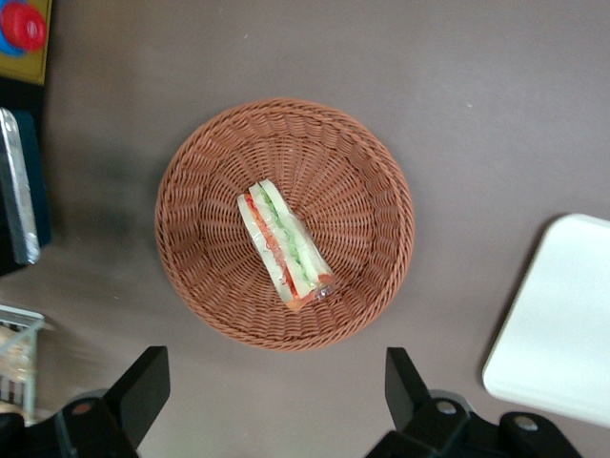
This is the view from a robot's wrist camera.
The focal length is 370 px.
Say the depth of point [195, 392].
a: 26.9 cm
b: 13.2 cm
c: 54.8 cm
c
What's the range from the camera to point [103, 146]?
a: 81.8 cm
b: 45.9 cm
b
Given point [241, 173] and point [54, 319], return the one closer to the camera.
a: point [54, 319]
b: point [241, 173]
b
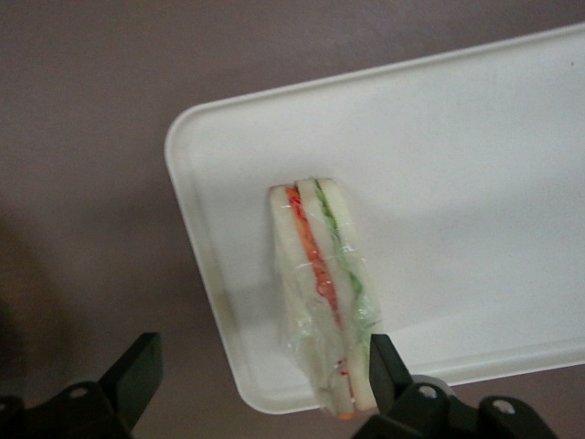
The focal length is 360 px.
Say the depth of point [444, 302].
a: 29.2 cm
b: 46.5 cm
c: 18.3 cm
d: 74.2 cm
a
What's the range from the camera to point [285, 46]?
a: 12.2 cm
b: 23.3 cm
b
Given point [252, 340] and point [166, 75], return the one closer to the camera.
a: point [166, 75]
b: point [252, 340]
a
